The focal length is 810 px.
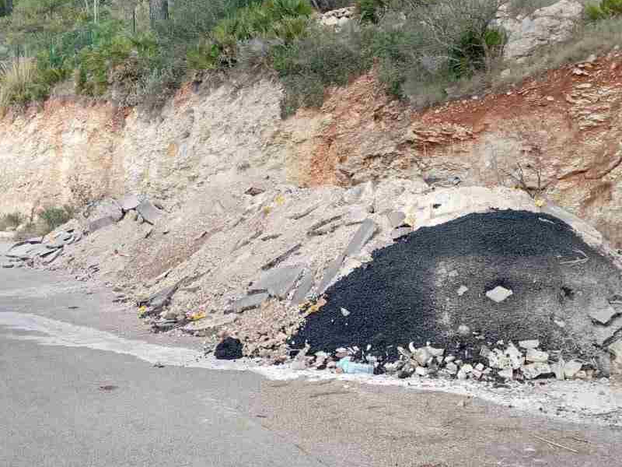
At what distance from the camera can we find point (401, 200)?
10532 mm

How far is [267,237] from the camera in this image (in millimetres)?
11741

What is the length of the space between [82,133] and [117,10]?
11.7 meters

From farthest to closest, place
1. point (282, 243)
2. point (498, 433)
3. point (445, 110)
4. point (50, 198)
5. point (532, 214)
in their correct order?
point (50, 198) > point (445, 110) > point (282, 243) > point (532, 214) > point (498, 433)

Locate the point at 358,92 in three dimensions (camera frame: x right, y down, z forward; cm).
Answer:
(90, -274, 1585)

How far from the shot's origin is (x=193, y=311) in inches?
417

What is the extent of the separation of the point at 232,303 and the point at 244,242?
7.68 feet

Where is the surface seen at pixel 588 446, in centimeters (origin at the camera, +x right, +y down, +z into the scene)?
(187, 144, 559)

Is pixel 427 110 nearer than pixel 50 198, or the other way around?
pixel 427 110

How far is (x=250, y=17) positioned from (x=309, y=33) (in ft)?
7.59

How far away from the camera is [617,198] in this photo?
10.8 m

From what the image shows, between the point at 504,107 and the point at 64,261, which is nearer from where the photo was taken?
the point at 504,107

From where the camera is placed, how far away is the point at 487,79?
13.3 metres

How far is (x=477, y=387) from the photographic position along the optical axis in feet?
23.2

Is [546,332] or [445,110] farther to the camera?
[445,110]

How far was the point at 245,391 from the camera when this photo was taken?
717 centimetres

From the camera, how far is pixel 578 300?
7.94 meters

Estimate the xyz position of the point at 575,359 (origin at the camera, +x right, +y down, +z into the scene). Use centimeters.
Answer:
(237, 114, 745)

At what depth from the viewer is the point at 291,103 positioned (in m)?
17.1

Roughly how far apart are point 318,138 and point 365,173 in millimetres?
1961

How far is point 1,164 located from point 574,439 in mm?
25388

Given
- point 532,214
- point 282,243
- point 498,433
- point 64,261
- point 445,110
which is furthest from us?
point 64,261

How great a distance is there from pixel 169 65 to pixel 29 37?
53.3 ft
